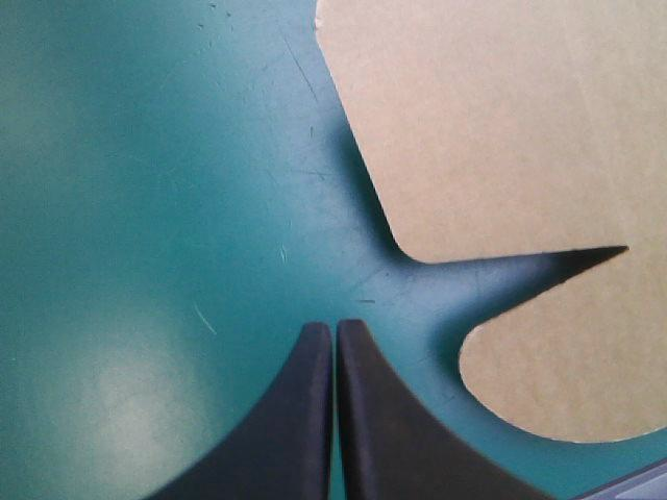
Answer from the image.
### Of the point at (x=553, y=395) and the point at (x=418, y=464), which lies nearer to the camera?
the point at (x=418, y=464)

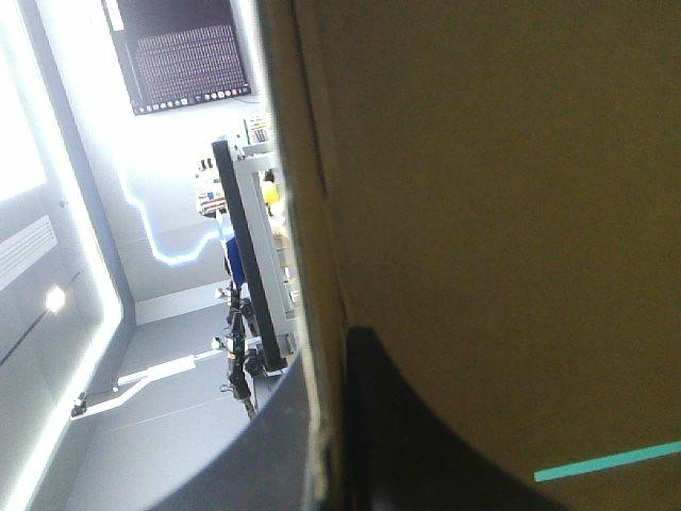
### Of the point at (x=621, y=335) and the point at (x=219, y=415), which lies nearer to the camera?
the point at (x=621, y=335)

